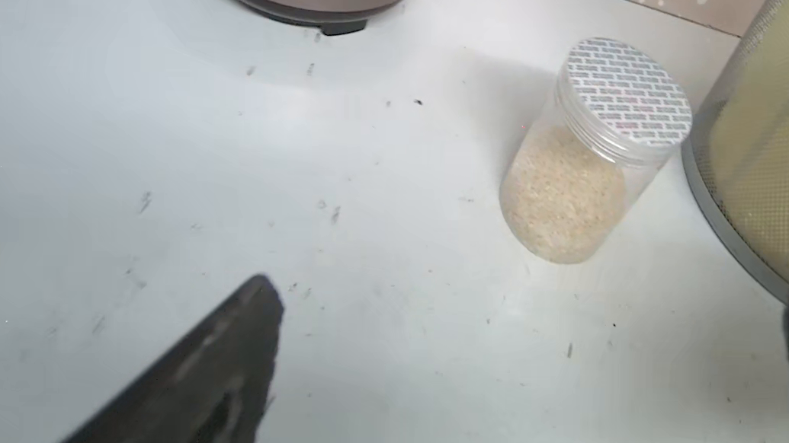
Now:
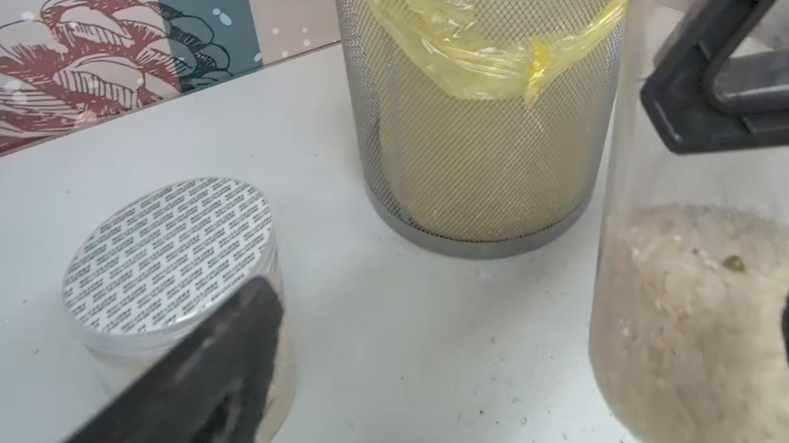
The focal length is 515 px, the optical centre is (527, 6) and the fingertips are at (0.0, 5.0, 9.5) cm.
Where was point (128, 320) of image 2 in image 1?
[602, 112]
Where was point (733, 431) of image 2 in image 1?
out of view
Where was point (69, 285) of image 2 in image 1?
[570, 62]
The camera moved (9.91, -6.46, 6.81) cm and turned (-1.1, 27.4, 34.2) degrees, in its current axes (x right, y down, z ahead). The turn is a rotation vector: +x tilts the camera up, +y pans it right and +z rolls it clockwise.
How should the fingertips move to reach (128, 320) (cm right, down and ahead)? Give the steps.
Same point in image 1: (602, 112)
Lens distortion: small
Without the rotation = (602, 112) rotated by (1.1, -27.4, -34.2) degrees = (410, 116)
Parallax in x = 410 - 128 = 282 px
Pixels from centre = 410 - 527 = -117 px
Depth = (focal length * move right - pixels from centre * move ahead) / parallax = (515 * 9.91 - (-117) * 6.81) / 282 = (5103.65 - (-796.77)) / 282 = 5900.42 / 282 = 20.9 cm
Right of the camera ~ -16.3 cm
Down from the camera ~ 12.0 cm
From the fingertips = (right, down, depth) - fingertips = (-16.3, 12.0, 20.9) - (0.0, 5.0, 9.5) = (-16.3, 7.0, 11.4) cm
Would the fingertips close on that exact spot? no
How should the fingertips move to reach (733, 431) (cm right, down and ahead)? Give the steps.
Same point in image 1: out of view, so can't triangulate
Estimated depth ~ 11.6 cm
Right of the camera ~ 4.7 cm
Down from the camera ~ 9.0 cm
From the fingertips = (right, down, depth) - fingertips = (4.7, 9.0, 11.6) - (0.0, 5.0, 9.5) = (4.7, 4.0, 2.1) cm
Would the fingertips close on that exact spot? no
